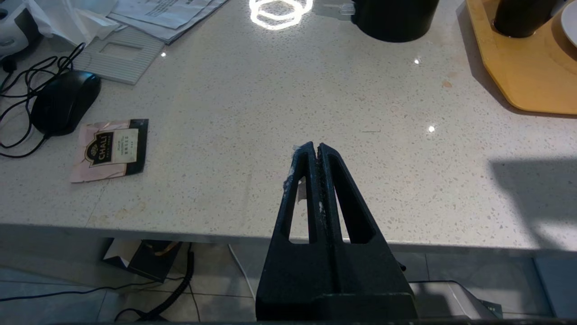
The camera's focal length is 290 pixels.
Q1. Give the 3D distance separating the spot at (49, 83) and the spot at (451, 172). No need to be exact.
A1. About 0.59 m.

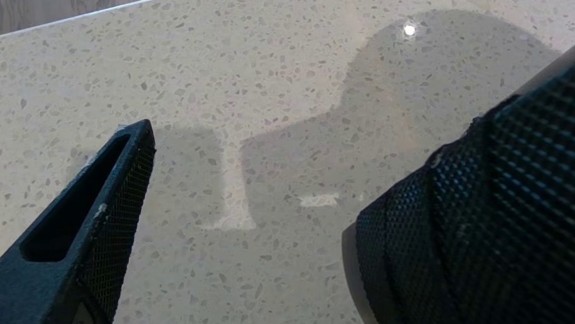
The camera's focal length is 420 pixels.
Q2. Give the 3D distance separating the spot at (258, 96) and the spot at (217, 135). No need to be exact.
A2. About 0.03 m.

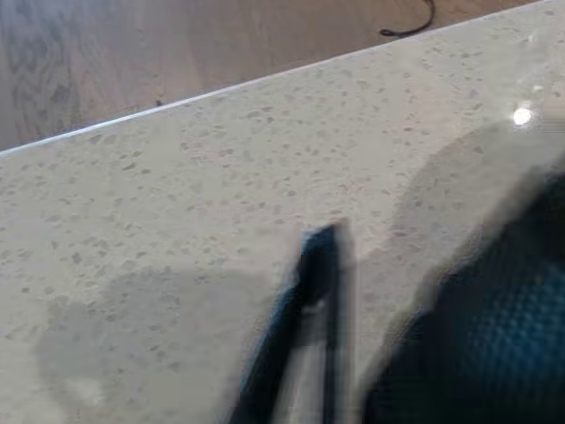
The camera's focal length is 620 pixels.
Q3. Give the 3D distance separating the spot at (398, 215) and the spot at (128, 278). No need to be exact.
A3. About 0.10 m.

